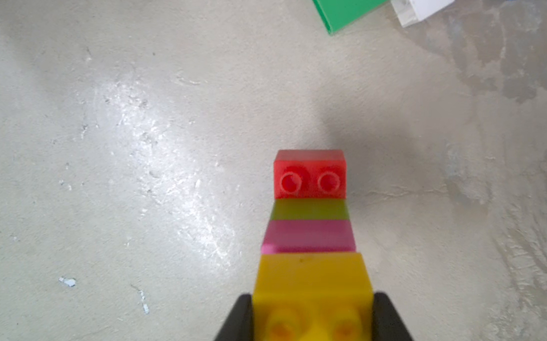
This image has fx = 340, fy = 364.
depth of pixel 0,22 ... 20.7 centimetres
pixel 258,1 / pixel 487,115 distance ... 15.1 centimetres
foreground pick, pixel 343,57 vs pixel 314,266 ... pixel 314,266
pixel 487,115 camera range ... 18.8 centimetres
